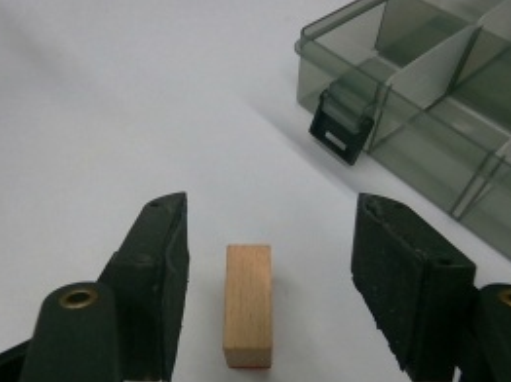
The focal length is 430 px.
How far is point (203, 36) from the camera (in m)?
0.261
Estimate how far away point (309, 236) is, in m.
0.175
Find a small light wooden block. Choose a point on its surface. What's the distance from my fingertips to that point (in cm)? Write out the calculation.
Where the fingertips would meet: at (268, 224), depth ≈ 11.2 cm
Small light wooden block: at (248, 283), depth ≈ 13.6 cm
Forward = object depth − fingertip depth = 13.6 − 11.2 = 2.4 cm
Right of the fingertips ≈ -0.5 cm
Down from the fingertips ≈ 2.0 cm
Total distance = √(forward² + right² + down²) = √(2.4² + (-0.5)² + 2.0²) = 3.2 cm
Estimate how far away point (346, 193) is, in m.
0.187
